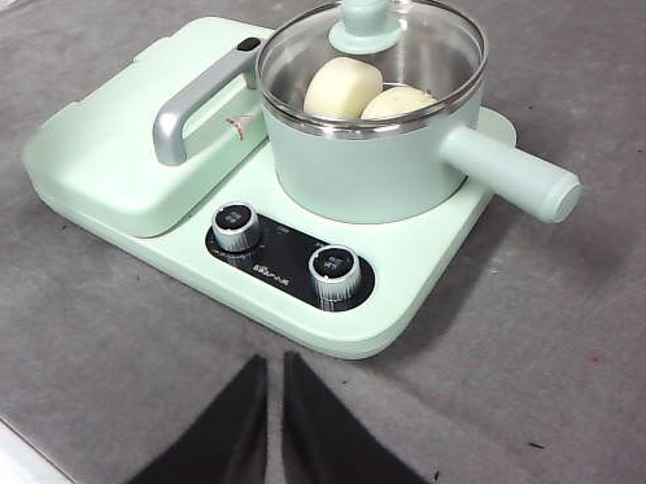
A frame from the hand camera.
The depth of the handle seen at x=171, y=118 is 0.433 metres.
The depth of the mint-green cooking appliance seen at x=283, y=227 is 0.427 metres.
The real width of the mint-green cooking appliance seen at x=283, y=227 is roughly 0.279 metres.
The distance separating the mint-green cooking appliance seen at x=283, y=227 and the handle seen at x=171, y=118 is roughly 0.116 metres.
